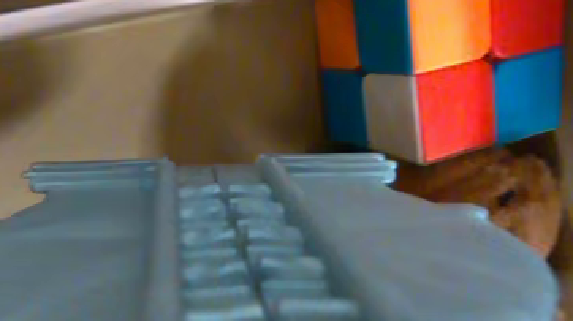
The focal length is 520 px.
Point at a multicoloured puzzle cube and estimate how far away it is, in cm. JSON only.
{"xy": [440, 37], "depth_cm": 12.4}
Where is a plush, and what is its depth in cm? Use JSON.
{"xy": [504, 181], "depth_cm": 13.3}
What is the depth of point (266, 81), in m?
0.170
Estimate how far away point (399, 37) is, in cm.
12.7
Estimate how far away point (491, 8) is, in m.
0.123
